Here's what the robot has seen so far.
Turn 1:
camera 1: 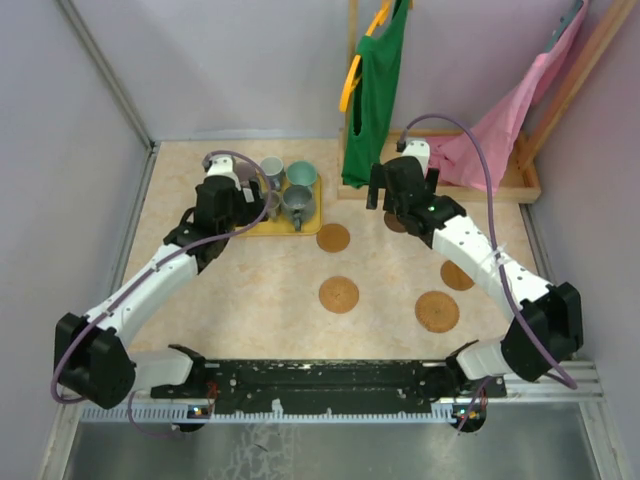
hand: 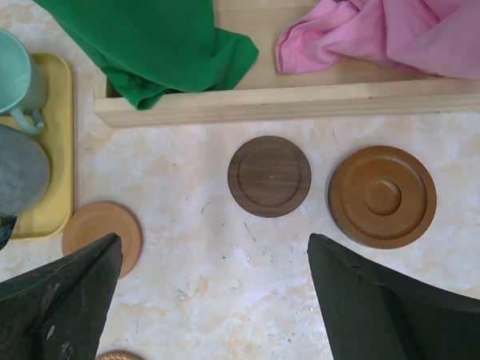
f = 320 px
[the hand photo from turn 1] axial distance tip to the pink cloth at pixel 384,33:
25.2 cm
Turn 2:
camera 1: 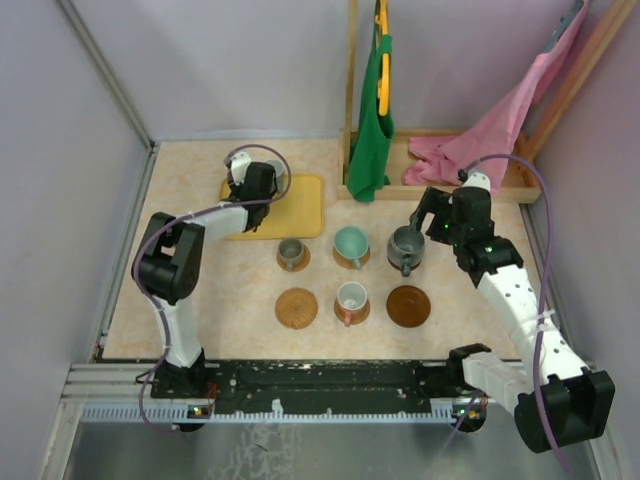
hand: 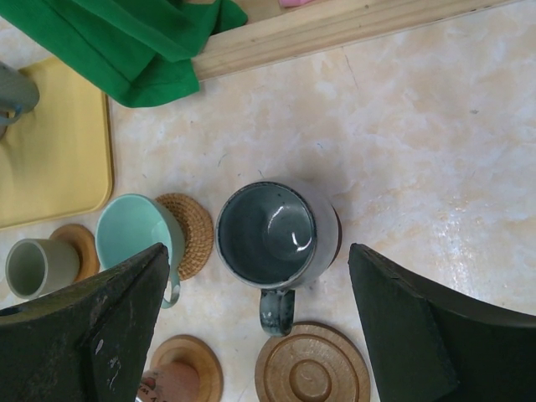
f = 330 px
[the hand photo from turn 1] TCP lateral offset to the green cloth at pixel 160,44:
left by 4.6 cm
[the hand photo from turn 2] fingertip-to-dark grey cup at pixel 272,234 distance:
17.6 cm
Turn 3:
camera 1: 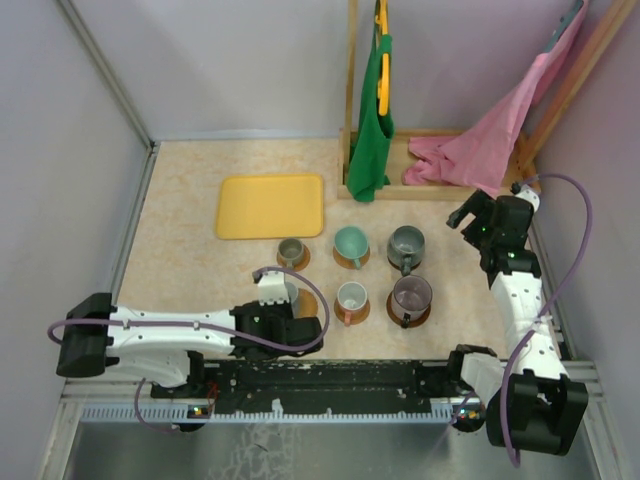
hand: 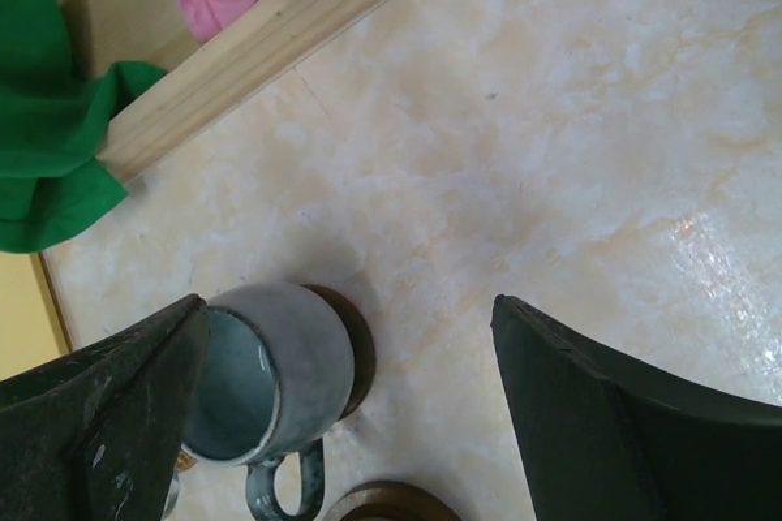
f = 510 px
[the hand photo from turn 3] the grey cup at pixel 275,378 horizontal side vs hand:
left
